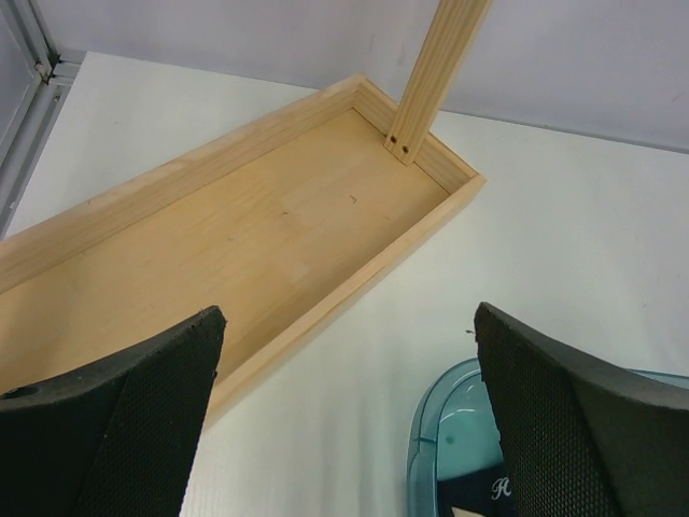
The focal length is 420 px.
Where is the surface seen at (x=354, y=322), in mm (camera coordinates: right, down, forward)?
(4, 68, 460)

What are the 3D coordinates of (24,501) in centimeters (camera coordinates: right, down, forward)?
(-4.9, 3.6, 6.3)

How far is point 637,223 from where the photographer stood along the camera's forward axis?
64.9 cm

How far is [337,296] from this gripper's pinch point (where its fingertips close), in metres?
0.263

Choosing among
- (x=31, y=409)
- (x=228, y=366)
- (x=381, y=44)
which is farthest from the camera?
(x=381, y=44)

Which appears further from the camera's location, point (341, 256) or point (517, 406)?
point (341, 256)

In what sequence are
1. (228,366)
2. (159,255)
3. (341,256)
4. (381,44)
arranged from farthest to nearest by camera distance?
1. (381,44)
2. (341,256)
3. (159,255)
4. (228,366)

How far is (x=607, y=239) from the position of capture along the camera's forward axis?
61.6cm

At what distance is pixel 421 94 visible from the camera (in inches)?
19.72

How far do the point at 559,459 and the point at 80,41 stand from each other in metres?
0.720

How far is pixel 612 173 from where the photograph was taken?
697mm

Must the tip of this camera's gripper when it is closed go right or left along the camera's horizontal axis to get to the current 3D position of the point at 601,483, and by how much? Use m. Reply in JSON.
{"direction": "right", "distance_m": 0.046}

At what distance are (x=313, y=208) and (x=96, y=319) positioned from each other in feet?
0.848

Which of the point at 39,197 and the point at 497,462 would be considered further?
the point at 39,197

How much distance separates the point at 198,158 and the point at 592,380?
45.1cm

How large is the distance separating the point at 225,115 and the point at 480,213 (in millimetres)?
373

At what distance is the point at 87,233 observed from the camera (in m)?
0.410

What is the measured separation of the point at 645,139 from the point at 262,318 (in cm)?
78.6

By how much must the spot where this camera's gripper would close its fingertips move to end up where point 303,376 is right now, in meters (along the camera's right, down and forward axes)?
(-0.046, 0.097, 0.270)

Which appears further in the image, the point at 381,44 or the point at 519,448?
the point at 381,44

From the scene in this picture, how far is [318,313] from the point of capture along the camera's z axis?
398mm

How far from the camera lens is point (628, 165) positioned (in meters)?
0.719

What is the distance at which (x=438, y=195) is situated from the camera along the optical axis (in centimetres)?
57.2

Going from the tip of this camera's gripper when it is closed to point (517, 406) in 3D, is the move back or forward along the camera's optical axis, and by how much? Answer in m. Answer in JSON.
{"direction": "back", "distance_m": 0.040}

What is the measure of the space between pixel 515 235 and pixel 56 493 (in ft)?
1.914

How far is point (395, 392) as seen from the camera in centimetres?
43.2

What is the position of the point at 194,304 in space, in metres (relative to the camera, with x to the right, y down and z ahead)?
(-0.157, 0.045, 0.423)
